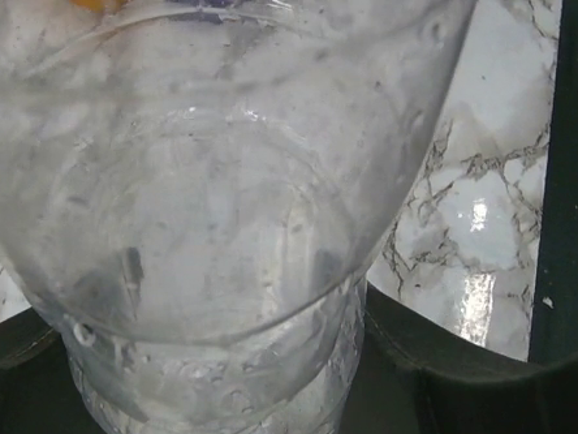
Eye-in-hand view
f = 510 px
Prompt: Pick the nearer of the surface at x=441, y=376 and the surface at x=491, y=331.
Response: The surface at x=441, y=376

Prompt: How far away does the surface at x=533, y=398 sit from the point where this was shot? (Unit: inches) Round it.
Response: 2 in

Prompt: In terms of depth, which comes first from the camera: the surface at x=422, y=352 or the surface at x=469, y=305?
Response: The surface at x=422, y=352

